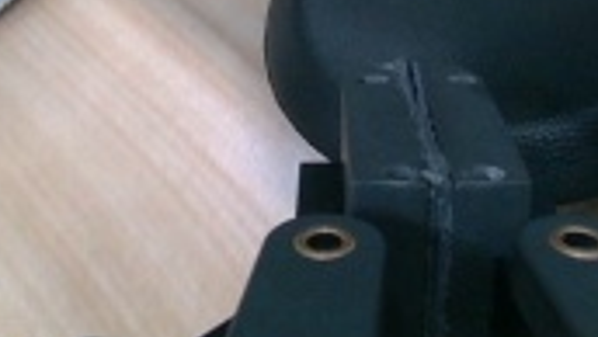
<question>How far is the spot at (1, 182) away from the spot at (116, 241), in millimeters?</question>
<answer>39</answer>
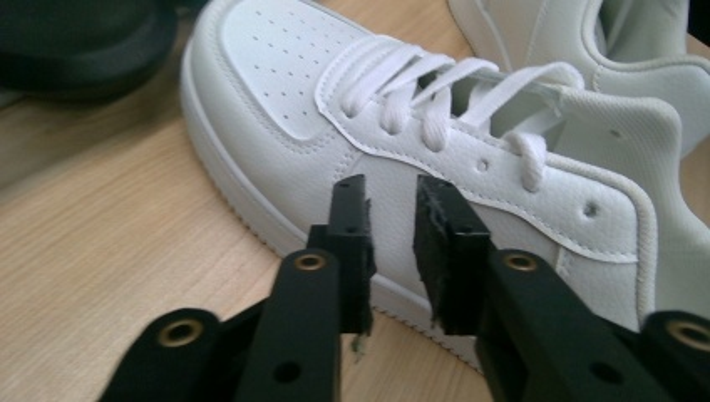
<question>How far is the spot at (367, 248) away from the spot at (670, 275), in millimeters?</question>
<answer>160</answer>
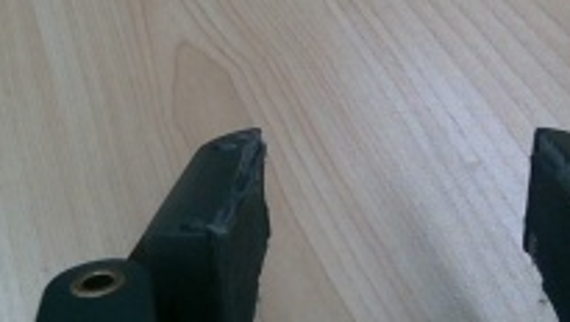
<question>How far is the spot at (393, 201) away from the spot at (373, 154), in millimeters?</question>
<answer>17</answer>
